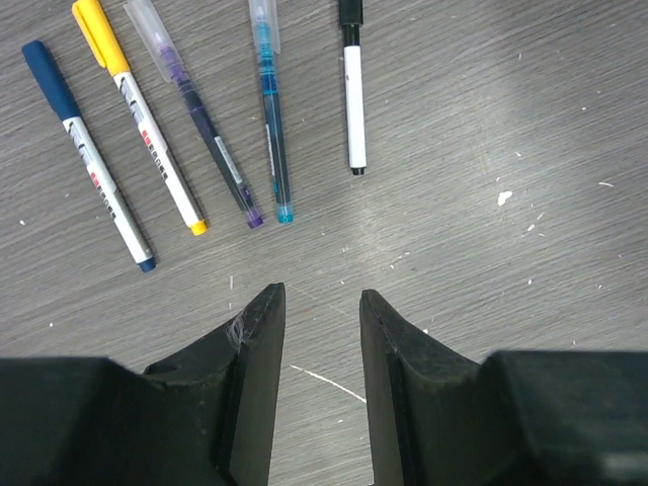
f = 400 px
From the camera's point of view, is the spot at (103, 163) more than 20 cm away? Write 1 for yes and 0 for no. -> 1
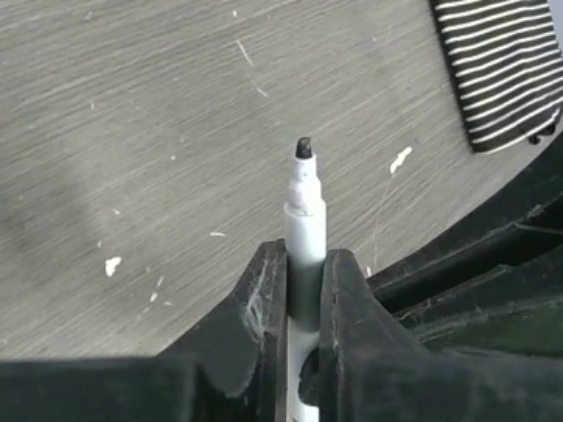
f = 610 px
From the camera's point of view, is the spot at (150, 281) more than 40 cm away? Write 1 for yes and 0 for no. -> 0
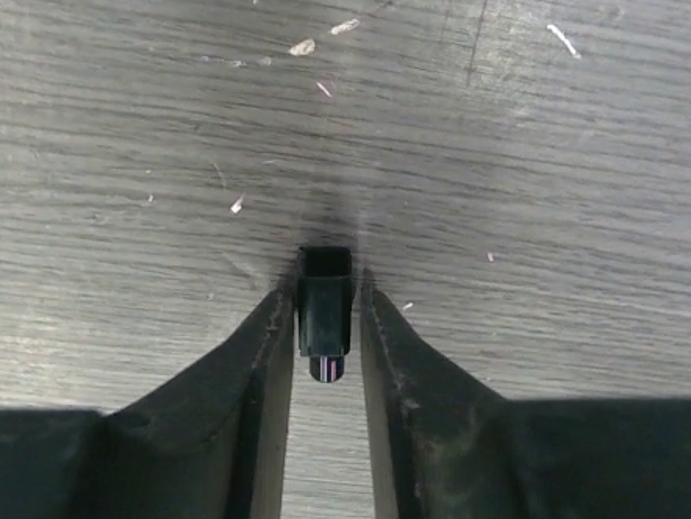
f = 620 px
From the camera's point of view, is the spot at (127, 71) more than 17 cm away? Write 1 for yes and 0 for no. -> 0
